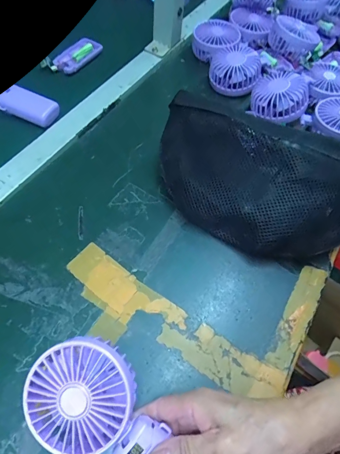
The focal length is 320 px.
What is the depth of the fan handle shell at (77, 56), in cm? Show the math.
Endpoints: (58, 70), (96, 41)
True span ~ 8.5 cm
Apparent span = sqrt((96 - 58)**2 + (70 - 41)**2) = 48 px
Depth = focal length * true span / apparent span = 320 * 8.5 / 48 = 56.7 cm
